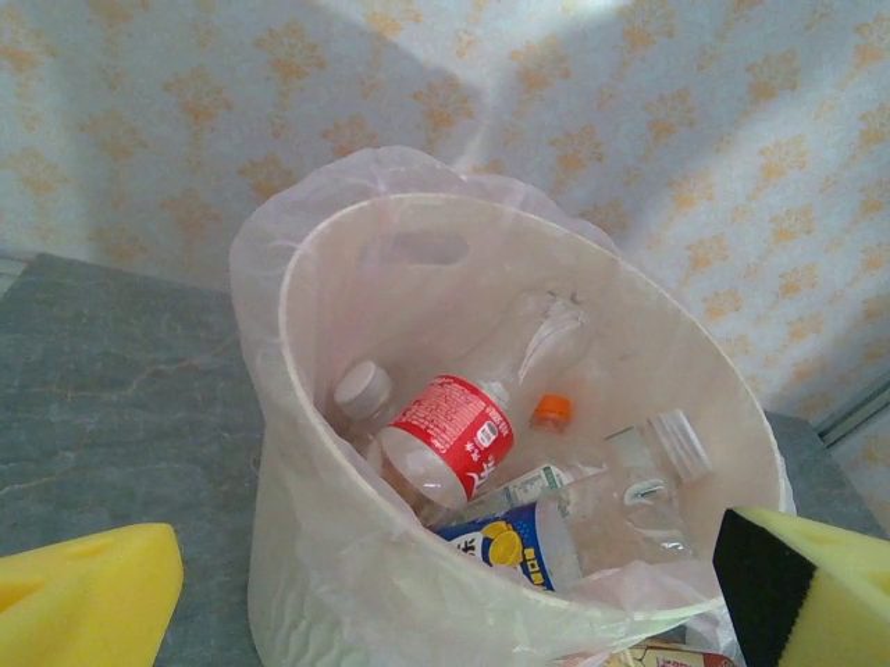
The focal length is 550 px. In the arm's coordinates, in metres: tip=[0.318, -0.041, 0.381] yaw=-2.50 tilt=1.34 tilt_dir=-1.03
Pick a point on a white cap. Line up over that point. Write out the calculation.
White cap: pixel (363, 389)
Spot straight below the gripper: below the image
Error right in the image ~ 0.015 m
Error up in the image ~ 0.212 m
Image right, in the arm's axes = (cos(yaw), sin(yaw)) = (cos(-2.50), sin(-2.50)) = (-0.801, -0.598)
Image up, in the arm's axes = (-sin(yaw), cos(yaw)) = (0.598, -0.801)
Move = error right * image right + error up * image up = 0.015 * (-0.801, -0.598) + 0.212 * (0.598, -0.801) = (0.115, -0.179) m
New position = tip + move = (0.318, -0.041) + (0.115, -0.179) = (0.433, -0.220) m
Distance to move = sqrt(0.115**2 + (-0.179)**2) = 0.213 m
Lined up to begin with (within 0.02 m)? 0.213 >= 0.02, so no
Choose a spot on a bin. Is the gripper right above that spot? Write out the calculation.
Bin: pixel (353, 587)
Spot straight below the gripper: below the image
Error right in the image ~ 0.007 m
Error up in the image ~ 0.037 m
Image right, in the arm's axes = (cos(yaw), sin(yaw)) = (cos(-2.50), sin(-2.50)) = (-0.801, -0.598)
Image up, in the arm's axes = (-sin(yaw), cos(yaw)) = (0.598, -0.801)
Move = error right * image right + error up * image up = 0.007 * (-0.801, -0.598) + 0.037 * (0.598, -0.801) = (0.017, -0.034) m
New position = tip + move = (0.318, -0.041) + (0.017, -0.034) = (0.335, -0.075) m
Distance to move = sqrt(0.017**2 + (-0.034)**2) = 0.038 m
Lined up (within 0.02 m)? 0.038 >= 0.02, so no
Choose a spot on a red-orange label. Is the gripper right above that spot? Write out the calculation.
Red-orange label: pixel (452, 417)
Spot straight below the gripper: below the image
Error right in the image ~ 0.053 m
Error up in the image ~ 0.144 m
Image right, in the arm's axes = (cos(yaw), sin(yaw)) = (cos(-2.50), sin(-2.50)) = (-0.801, -0.598)
Image up, in the arm's axes = (-sin(yaw), cos(yaw)) = (0.598, -0.801)
Move = error right * image right + error up * image up = 0.053 * (-0.801, -0.598) + 0.144 * (0.598, -0.801) = (0.044, -0.147) m
New position = tip + move = (0.318, -0.041) + (0.044, -0.147) = (0.362, -0.188) m
Distance to move = sqrt(0.044**2 + (-0.147)**2) = 0.153 m
Lined up (within 0.02 m)? 0.153 >= 0.02, so no
